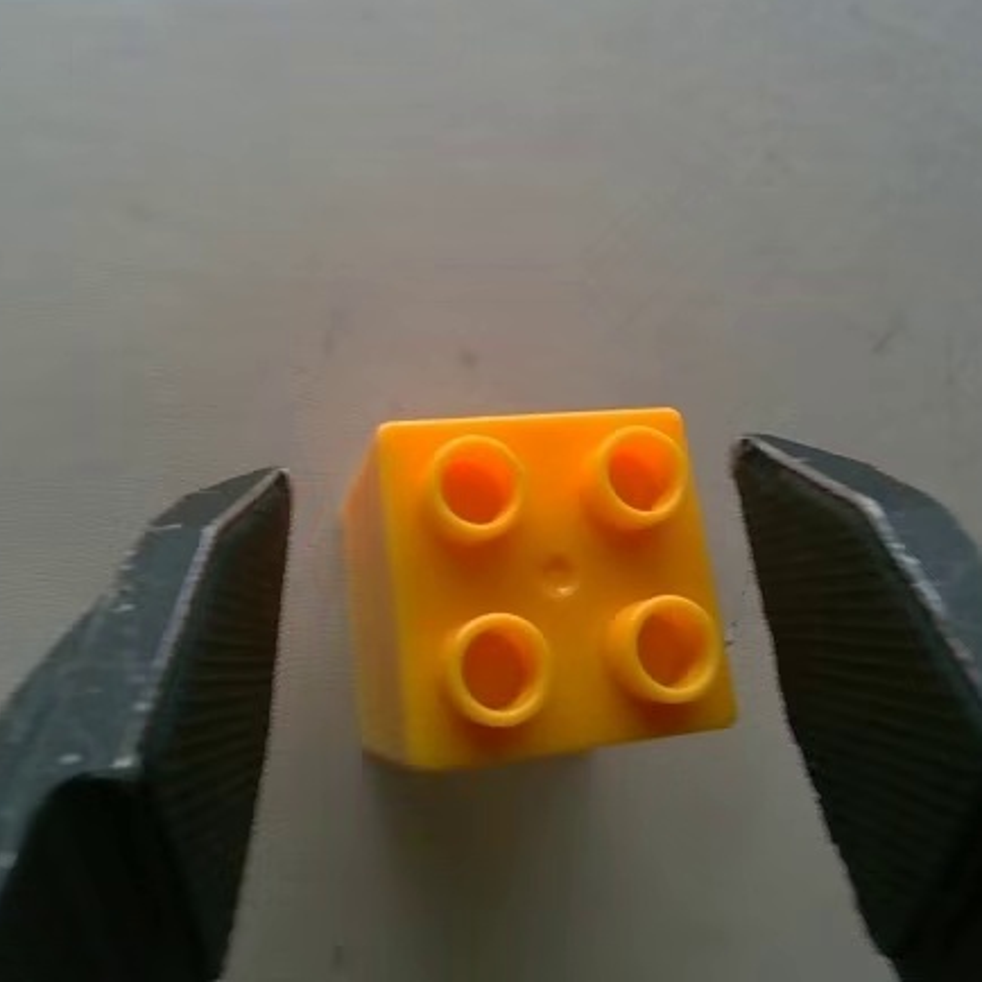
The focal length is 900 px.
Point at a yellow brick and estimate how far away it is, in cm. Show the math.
Pixel: (544, 584)
Edge pixels: (515, 417), (553, 754)
Size in pixels = √((553 − 515)² + (754 − 417)²) = 339 px
Actual size ≈ 3.4 cm
Depth = focal length × actual size / size in pixels = 900 × 3.4 / 339 = 9.0 cm
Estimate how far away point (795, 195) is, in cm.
15.2
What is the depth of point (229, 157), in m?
0.132
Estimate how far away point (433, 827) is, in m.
0.107
